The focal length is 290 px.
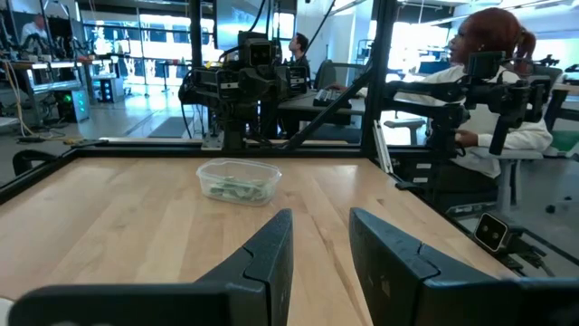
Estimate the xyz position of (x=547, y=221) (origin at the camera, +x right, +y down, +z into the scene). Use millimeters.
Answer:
(1980, 426, 2241)

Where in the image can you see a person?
[489,33]

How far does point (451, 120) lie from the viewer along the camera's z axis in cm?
74.8

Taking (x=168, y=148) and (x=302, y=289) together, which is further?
(x=168, y=148)

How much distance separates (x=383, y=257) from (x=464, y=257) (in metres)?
0.40

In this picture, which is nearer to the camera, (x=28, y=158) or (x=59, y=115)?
(x=28, y=158)

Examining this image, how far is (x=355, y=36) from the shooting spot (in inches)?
168.54

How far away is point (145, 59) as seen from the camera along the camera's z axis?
14.747 ft

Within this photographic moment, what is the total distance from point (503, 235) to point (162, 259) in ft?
1.46

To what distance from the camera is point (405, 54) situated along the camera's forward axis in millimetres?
4367

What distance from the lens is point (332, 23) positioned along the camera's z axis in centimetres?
432.8

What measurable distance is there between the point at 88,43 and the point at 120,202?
5124mm

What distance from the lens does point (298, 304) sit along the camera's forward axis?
0.31m

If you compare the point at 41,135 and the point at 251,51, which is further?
the point at 41,135

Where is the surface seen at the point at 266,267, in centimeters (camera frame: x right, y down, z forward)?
(-0.6, 2.2, 6.4)

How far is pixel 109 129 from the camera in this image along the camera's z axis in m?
3.95

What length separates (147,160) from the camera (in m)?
0.69

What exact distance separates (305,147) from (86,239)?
0.55 meters
